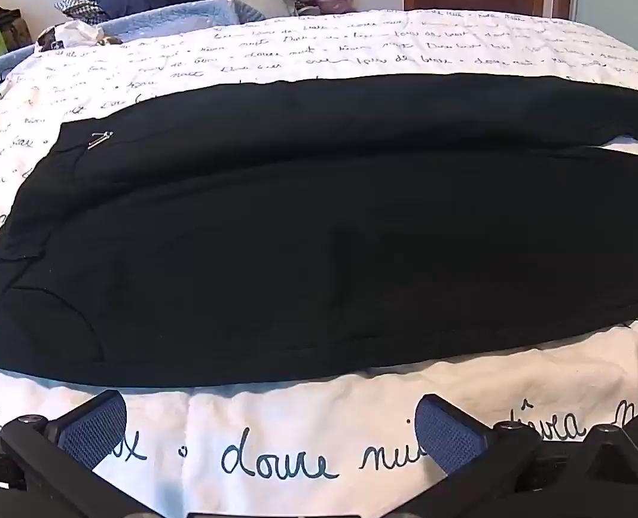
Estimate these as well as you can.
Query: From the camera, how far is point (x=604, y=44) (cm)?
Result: About 62.8 centimeters.
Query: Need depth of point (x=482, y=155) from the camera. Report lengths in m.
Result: About 0.324 meters.
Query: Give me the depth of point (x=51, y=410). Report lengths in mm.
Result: About 190 millimeters.
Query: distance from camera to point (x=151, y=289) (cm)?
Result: About 24.5 centimeters.
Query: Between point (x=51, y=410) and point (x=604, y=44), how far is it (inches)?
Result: About 36.6 inches.
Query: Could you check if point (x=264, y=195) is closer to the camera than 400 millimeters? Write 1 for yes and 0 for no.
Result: 1
